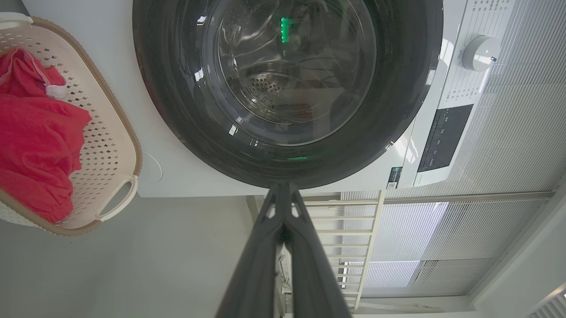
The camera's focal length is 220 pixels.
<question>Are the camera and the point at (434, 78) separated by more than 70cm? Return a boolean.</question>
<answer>false</answer>
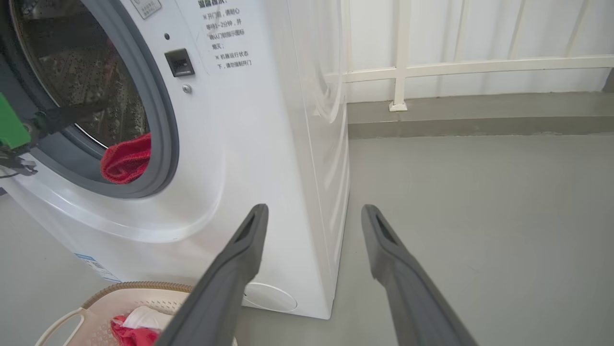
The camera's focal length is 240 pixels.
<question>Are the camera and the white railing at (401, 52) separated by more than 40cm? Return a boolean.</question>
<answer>true</answer>
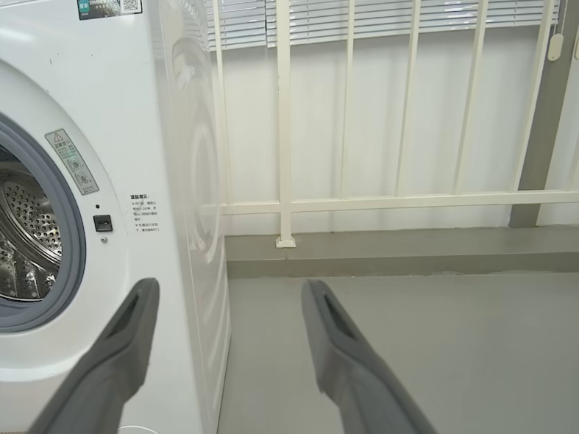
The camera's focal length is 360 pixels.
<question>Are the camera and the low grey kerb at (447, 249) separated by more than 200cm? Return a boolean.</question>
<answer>false</answer>
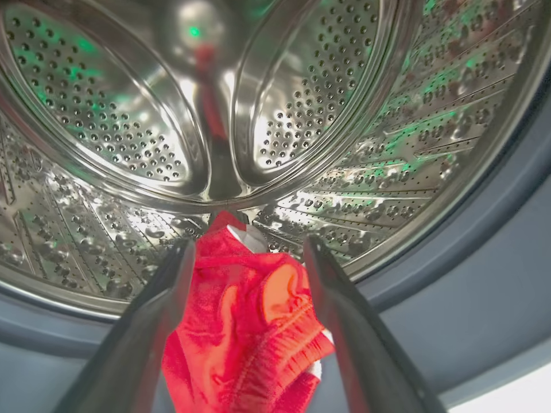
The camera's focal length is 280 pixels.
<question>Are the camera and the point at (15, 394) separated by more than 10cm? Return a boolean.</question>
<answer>true</answer>
